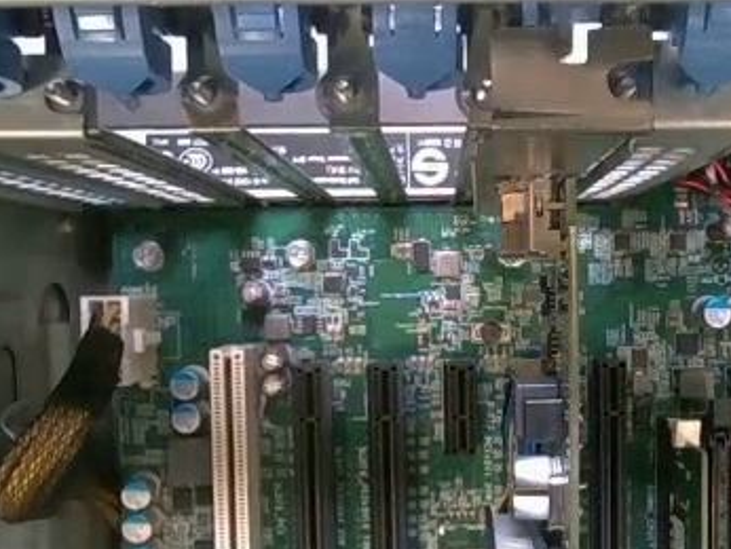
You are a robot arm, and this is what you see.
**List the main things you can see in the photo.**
Green circuit board, expansion slots, upright card, capacitors, sleeved cable, metal brackets, screws, blue clips

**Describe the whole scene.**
This is a view inside an open computer case, with a green circuit board carrying several long slots and many small components. A card stands upright in the board right of centre, and a thick cable in a black and gold sleeve plugs in on the left. Metal slot brackets with screws and blue clips run along the top.

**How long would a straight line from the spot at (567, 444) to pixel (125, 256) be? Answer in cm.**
14.5

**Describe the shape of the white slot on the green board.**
It is a long, narrow, straight rectangle.

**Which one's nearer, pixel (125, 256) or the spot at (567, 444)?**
spot at (567, 444)

